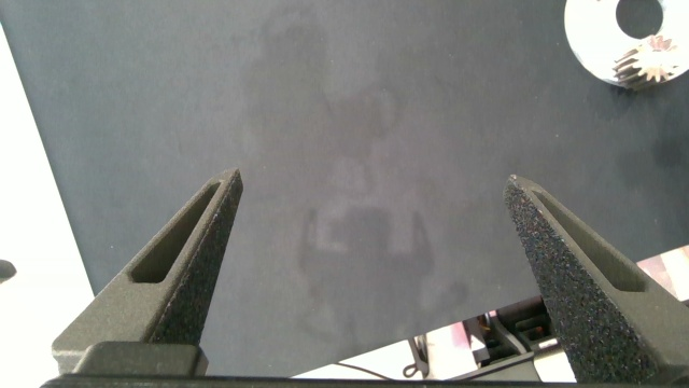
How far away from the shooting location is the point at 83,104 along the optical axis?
0.362 m

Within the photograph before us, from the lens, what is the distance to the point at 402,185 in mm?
354

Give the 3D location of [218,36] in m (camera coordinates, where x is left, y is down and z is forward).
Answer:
(0.130, -0.162, 0.357)

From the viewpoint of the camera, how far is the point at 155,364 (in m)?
0.059

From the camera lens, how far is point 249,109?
358 millimetres

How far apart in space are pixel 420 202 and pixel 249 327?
0.219 m

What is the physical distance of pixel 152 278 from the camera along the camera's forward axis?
0.083m

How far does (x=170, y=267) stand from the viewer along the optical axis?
8.8 centimetres

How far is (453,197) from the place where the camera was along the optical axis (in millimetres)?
352

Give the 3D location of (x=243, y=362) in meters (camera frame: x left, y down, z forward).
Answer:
(0.104, 0.176, 0.361)

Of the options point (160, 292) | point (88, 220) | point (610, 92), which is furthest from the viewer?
point (88, 220)

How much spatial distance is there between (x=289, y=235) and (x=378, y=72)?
189 mm

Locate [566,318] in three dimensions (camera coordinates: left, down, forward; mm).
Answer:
(-57, 32, 89)

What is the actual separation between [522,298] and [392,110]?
0.754ft

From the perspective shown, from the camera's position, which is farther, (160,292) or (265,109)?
(265,109)

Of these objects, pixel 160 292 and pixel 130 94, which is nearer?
pixel 160 292

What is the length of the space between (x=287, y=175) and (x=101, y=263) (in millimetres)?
218

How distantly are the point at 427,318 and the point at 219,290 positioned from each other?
8.55 inches

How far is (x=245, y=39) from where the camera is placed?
0.356 metres

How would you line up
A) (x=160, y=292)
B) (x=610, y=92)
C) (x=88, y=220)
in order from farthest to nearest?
1. (x=88, y=220)
2. (x=610, y=92)
3. (x=160, y=292)

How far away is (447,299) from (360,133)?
0.190 m

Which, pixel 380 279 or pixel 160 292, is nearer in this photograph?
pixel 160 292

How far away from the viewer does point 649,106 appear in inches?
13.42
